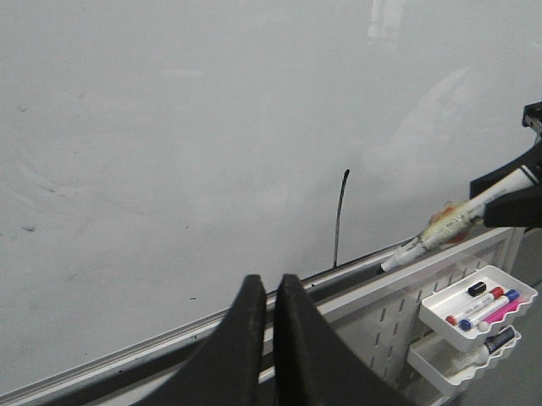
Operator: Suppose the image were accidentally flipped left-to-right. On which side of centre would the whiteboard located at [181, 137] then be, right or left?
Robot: Right.
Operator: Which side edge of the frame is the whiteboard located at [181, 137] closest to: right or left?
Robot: Left.
